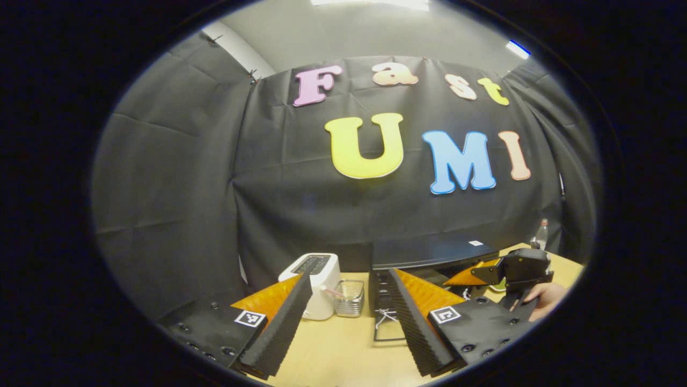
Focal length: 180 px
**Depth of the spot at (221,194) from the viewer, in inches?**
About 24 in from the camera.

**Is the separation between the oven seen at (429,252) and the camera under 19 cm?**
no

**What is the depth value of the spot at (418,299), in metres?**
Roughly 0.08 m from the viewpoint.

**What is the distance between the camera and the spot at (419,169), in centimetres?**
Roughly 66 cm from the viewpoint.

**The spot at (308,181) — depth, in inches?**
That's 28 in.

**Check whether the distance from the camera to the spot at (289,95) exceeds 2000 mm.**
no

